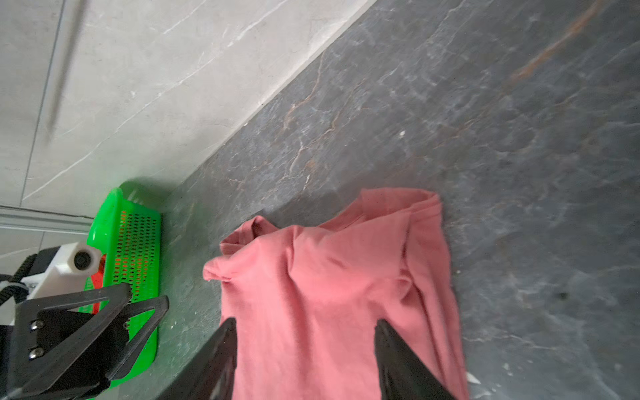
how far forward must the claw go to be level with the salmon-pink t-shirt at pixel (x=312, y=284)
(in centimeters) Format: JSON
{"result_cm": 9.1}
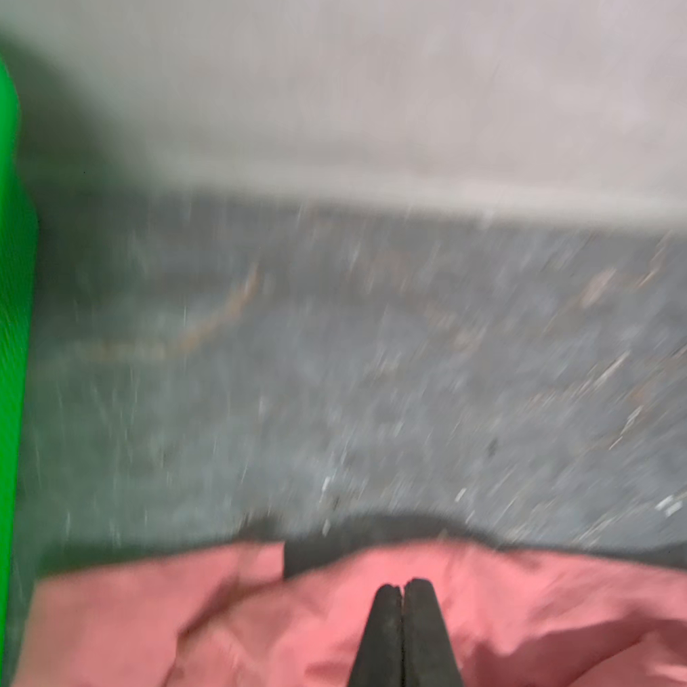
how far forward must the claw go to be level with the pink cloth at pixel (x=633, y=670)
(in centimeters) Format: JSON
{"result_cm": 9.3}
